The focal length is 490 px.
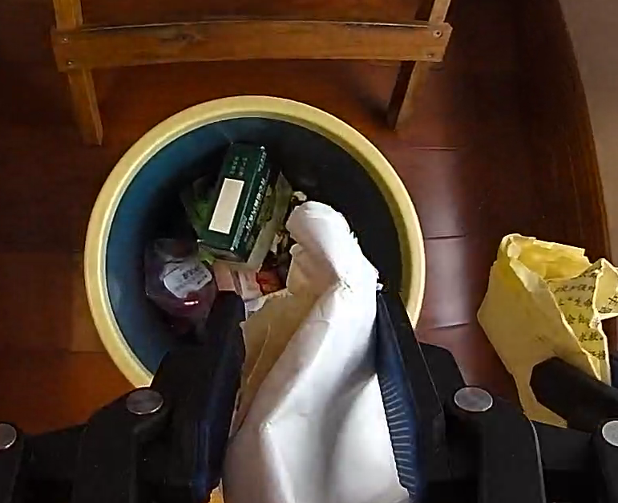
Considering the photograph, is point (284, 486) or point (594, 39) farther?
point (594, 39)

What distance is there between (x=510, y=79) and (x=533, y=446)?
74.5 cm

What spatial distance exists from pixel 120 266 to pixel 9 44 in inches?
15.88

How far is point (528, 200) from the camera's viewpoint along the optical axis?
0.681 meters

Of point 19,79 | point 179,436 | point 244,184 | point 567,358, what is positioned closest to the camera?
point 179,436

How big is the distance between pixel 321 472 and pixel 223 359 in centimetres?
2.9

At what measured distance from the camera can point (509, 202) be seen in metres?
0.672

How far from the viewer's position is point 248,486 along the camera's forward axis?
0.085 m

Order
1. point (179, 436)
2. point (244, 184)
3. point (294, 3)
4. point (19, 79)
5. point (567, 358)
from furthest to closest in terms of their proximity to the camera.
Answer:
point (294, 3) > point (19, 79) > point (244, 184) > point (567, 358) > point (179, 436)

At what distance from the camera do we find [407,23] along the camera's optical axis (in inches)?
18.17

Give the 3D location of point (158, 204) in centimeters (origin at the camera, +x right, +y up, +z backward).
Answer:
(-12.6, 3.8, -39.8)

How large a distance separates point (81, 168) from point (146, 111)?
106mm

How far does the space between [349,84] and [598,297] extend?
1.753 feet

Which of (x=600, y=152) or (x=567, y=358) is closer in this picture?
(x=567, y=358)

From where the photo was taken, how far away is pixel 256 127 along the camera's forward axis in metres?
0.369

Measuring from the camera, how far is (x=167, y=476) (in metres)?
0.066

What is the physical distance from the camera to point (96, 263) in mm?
311

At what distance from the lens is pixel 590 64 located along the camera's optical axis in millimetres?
575

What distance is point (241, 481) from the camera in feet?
0.285

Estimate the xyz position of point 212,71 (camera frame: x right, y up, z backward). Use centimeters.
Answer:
(-12.2, 22.2, -58.0)

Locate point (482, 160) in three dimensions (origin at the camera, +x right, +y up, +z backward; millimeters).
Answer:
(248, 125, -664)

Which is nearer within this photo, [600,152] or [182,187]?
[182,187]

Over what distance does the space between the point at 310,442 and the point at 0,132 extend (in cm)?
59.3
